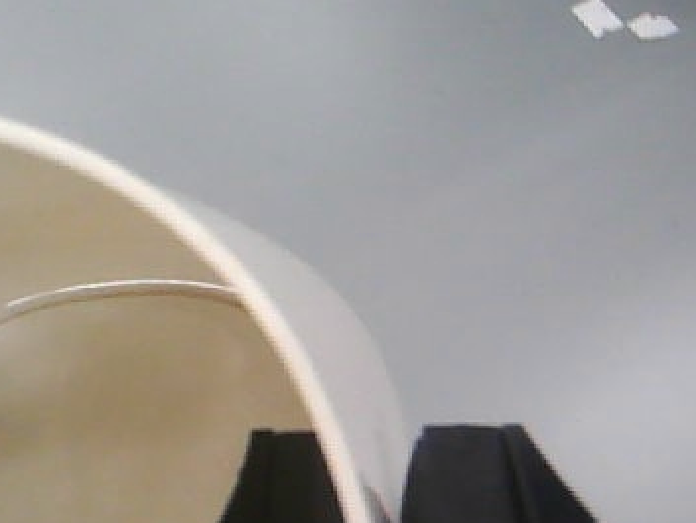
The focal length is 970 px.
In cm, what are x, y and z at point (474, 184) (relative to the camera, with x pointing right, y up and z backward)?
(17.4, 10.7, -133.6)

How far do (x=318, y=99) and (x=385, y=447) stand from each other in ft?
4.253

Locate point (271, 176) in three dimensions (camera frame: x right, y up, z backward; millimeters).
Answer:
(-106, 117, -1342)

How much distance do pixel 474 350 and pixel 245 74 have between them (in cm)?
53.5

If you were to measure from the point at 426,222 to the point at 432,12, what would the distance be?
1.178 feet

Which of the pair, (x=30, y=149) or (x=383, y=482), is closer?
(x=383, y=482)

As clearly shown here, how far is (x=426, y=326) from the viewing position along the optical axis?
1224 mm

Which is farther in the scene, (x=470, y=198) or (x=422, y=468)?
(x=470, y=198)

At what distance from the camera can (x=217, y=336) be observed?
7.51 inches

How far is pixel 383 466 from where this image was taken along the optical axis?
10.7cm

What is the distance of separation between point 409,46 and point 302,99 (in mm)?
176

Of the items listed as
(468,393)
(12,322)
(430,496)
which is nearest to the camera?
(430,496)

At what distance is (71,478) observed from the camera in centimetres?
19.0

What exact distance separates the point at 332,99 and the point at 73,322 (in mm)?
1220

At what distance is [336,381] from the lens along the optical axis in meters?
0.109

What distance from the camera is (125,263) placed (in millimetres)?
173

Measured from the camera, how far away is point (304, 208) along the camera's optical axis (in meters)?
1.311

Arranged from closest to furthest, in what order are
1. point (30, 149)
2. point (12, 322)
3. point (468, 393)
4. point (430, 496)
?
point (430, 496) → point (30, 149) → point (12, 322) → point (468, 393)

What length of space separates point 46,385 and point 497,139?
122.8cm

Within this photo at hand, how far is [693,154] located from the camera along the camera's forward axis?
1.338 m

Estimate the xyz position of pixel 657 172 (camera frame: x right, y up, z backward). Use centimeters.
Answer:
(42.6, 12.2, -132.5)

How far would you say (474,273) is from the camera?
126.4 cm

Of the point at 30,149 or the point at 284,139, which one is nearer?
the point at 30,149
